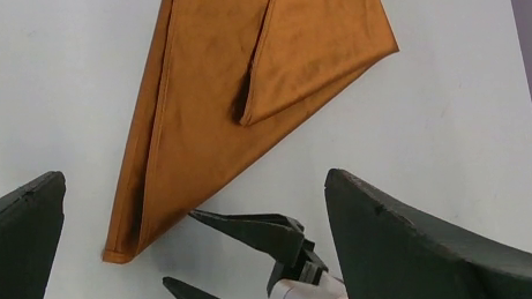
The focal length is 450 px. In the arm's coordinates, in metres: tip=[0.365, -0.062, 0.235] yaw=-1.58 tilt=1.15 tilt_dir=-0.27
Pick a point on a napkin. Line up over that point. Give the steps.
Napkin: at (231, 44)
Going straight down, the gripper lands at: (56, 203)
Offset right in the picture ≈ 0.158 m
Offset up in the picture ≈ 0.155 m
Picture right, in the arm's axes = (cos(yaw), sin(yaw)) = (cos(-1.58), sin(-1.58)) = (-0.009, -1.000)
Picture up, in the arm's axes = (-sin(yaw), cos(yaw)) = (1.000, -0.009)
Move = offset right · picture right + offset up · picture up = 0.158 · (-0.009, -1.000) + 0.155 · (1.000, -0.009) = (0.154, -0.159) m
Goal = tip + move = (0.365, -0.062) + (0.154, -0.159) = (0.519, -0.221) m
Distance to move = √(0.154² + (-0.159)²) = 0.221 m
Lined up to begin with (within 0.02 m)? 0.221 ≥ 0.02, so no
